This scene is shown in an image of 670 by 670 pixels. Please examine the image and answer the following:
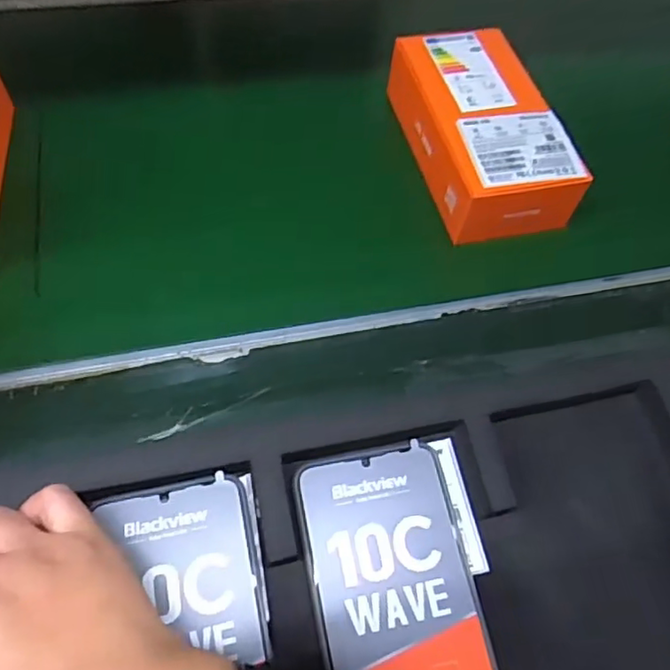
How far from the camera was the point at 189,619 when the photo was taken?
11.10 inches

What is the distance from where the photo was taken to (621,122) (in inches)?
33.89

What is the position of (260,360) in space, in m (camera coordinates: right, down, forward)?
(-0.051, 0.017, 0.412)

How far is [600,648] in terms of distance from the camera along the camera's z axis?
0.309 metres

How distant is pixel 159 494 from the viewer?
0.304 metres

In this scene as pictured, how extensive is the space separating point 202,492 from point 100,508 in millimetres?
50

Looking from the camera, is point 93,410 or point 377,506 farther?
point 93,410

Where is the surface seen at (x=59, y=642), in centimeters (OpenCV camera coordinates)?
(-9.8, 10.9, 21.5)

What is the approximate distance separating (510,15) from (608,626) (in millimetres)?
993

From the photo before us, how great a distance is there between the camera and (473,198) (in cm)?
44.1

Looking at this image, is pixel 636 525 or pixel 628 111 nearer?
pixel 636 525

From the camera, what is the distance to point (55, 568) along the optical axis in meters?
0.236

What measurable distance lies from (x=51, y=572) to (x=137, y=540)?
0.061m

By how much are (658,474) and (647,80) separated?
2.171 feet

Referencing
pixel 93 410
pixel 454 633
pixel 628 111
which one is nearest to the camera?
pixel 454 633

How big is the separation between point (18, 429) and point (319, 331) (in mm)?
204

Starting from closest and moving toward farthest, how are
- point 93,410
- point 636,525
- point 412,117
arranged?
point 636,525 < point 93,410 < point 412,117

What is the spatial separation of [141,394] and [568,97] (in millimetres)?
855

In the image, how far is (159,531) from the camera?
0.973 feet

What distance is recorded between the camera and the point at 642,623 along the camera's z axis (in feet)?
1.017

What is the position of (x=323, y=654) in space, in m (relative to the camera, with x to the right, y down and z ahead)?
(-0.005, 0.150, 0.283)

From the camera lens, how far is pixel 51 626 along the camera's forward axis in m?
0.218

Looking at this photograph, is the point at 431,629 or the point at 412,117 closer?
the point at 431,629
